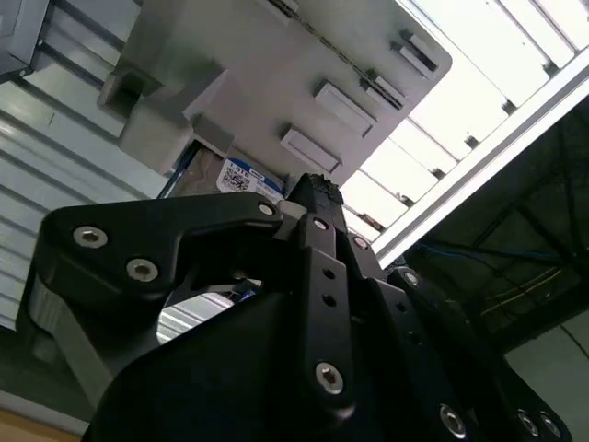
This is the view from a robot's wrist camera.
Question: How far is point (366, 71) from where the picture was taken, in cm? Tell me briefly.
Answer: Its depth is about 29.0 centimetres.

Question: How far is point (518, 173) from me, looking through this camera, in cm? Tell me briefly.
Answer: Around 121.9 centimetres.

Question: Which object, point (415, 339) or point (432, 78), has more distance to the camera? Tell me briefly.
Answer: Point (432, 78) is further away.

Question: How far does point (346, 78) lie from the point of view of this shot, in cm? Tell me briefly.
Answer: Close to 29.4 centimetres.

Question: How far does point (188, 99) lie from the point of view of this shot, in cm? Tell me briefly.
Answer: Roughly 20.9 centimetres.

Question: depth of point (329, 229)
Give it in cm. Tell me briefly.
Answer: It's 12.0 centimetres away.

